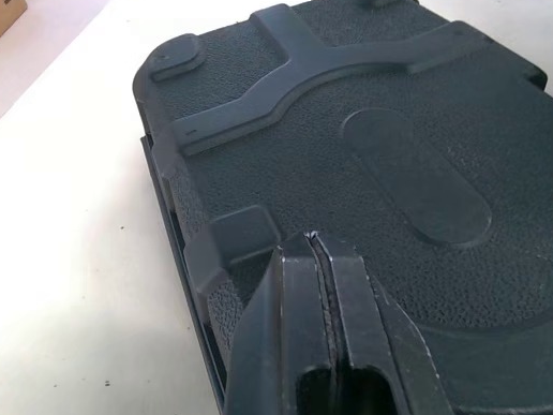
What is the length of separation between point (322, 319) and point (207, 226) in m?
0.063

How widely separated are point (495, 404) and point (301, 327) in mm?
50

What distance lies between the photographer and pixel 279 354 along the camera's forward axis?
2.34 inches

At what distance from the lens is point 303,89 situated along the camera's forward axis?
0.496ft

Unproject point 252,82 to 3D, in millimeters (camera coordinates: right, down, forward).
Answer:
(-9, -47, 159)

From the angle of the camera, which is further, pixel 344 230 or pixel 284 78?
pixel 284 78

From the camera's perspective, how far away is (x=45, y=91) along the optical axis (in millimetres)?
275

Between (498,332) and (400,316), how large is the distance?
39mm

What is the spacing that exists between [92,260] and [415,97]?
5.76 inches

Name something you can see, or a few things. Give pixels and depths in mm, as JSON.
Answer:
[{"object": "lid", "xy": [384, 160], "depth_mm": 127}]

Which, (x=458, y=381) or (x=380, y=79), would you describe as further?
(x=380, y=79)

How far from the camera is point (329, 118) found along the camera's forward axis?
0.463 feet

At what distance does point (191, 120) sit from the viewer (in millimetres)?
149

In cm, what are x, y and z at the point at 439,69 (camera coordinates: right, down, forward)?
(5.8, -5.0, 15.3)

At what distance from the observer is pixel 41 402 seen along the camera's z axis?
0.482 feet

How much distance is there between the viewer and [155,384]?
14.5 centimetres

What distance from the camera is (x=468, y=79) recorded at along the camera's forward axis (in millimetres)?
148

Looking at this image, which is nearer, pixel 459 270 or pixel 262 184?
pixel 459 270
